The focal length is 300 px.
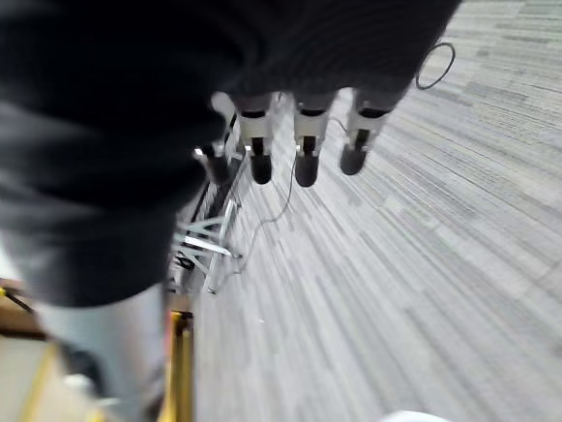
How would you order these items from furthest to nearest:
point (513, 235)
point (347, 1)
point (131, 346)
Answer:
point (513, 235) > point (131, 346) > point (347, 1)

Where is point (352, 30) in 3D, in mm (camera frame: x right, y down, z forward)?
(16, -39, 70)

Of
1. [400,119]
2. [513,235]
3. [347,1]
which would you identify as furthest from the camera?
[400,119]

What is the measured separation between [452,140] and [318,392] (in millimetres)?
876

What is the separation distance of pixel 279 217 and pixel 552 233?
1.11 m

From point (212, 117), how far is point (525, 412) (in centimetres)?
75.1

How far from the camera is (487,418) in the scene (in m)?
0.58

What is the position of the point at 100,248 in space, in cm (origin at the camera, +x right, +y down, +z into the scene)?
(-4.0, 0.8, 6.6)

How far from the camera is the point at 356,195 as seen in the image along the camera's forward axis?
107.5cm

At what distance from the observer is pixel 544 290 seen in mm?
570

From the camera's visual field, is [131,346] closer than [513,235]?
Yes

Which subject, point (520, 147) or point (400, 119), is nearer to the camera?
point (520, 147)

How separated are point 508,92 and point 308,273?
0.82 metres

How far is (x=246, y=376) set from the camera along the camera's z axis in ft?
4.96

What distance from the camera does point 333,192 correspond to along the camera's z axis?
3.933ft

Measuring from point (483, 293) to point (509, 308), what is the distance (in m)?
0.06

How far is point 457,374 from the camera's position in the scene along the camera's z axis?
2.145ft

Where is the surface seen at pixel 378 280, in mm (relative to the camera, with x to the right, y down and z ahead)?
(288, 205, 906)

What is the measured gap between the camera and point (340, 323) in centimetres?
100.3

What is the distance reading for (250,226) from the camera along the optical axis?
6.289ft

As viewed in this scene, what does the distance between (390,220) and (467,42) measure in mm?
497

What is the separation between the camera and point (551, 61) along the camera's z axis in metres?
0.65

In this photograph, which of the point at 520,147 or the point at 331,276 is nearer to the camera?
the point at 520,147
